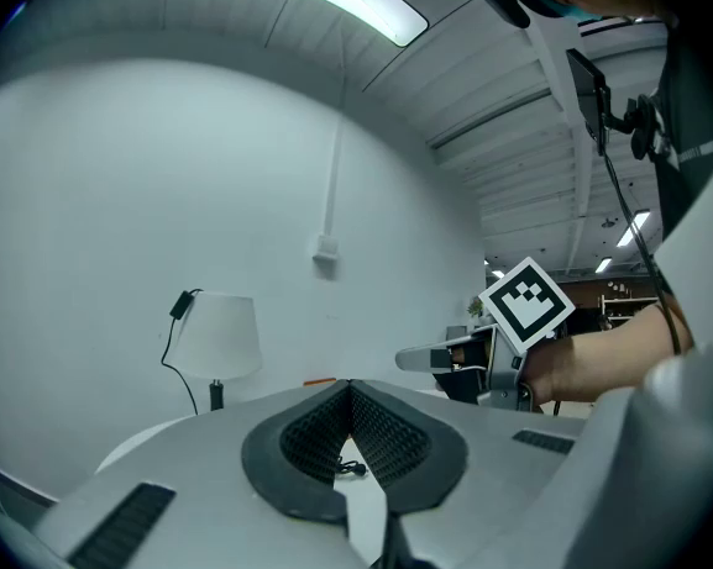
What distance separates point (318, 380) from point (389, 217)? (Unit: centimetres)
approximately 85.1 centimetres

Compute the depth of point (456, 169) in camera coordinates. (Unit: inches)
approximately 64.5 inches

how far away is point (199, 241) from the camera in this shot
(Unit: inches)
approximately 18.2 inches

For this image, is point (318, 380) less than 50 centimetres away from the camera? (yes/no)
no

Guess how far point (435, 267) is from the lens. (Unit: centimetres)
approximately 119.7 centimetres

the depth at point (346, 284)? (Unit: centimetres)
approximately 77.2 centimetres

